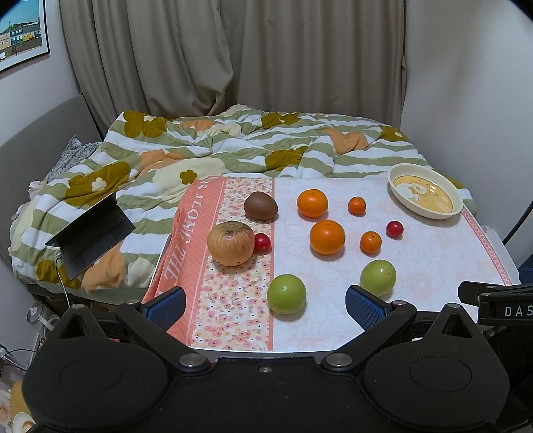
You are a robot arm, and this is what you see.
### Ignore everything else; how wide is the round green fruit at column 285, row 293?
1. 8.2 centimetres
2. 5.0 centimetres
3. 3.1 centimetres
2

